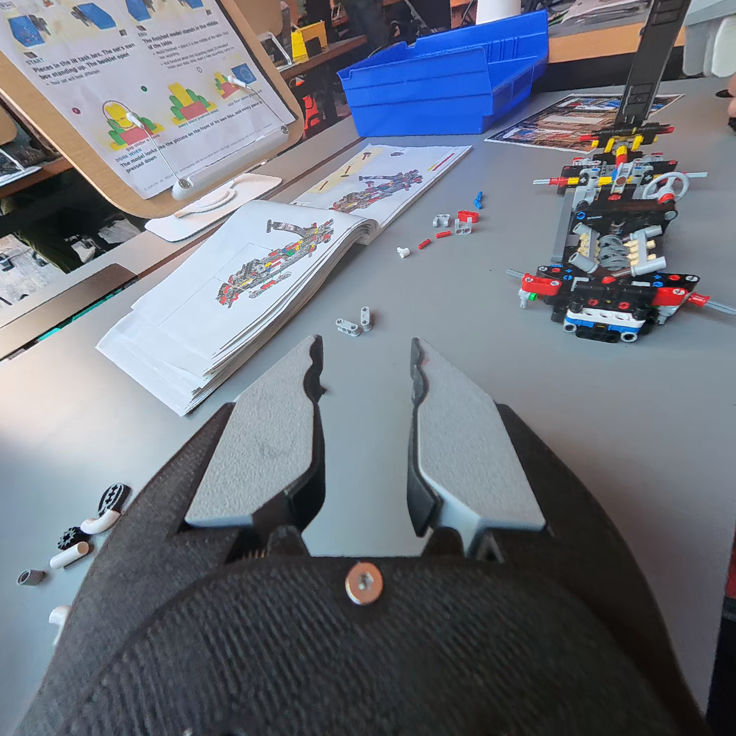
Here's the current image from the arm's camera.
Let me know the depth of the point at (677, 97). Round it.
The point at (677, 97) sits about 42 cm away.
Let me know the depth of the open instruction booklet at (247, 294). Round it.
The open instruction booklet at (247, 294) sits about 32 cm away.
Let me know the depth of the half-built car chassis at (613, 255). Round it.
The half-built car chassis at (613, 255) sits about 21 cm away.
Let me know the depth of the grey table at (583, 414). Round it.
The grey table at (583, 414) sits about 18 cm away.
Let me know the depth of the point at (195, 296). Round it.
The point at (195, 296) sits about 34 cm away.
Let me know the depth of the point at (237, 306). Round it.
The point at (237, 306) sits about 31 cm away.
